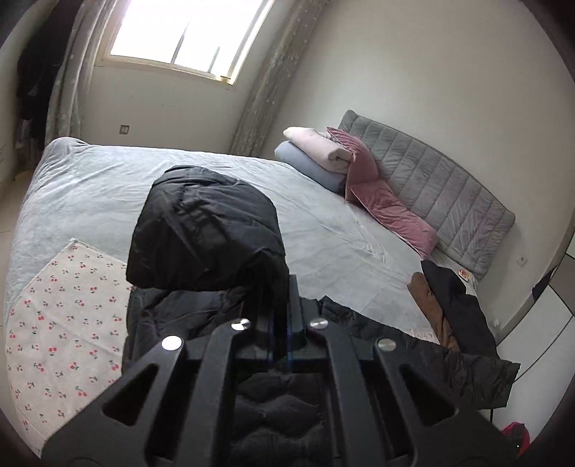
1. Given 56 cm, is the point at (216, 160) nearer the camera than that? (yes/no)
No.
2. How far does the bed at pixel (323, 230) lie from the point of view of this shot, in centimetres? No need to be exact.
Approx. 83 cm.
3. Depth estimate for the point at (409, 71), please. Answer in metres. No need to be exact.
Approx. 1.23 m.
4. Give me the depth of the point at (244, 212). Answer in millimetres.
Approx. 108 mm.
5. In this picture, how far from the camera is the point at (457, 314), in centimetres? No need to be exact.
Approx. 49 cm.
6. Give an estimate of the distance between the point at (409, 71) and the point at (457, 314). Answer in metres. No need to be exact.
Approx. 1.82 m.
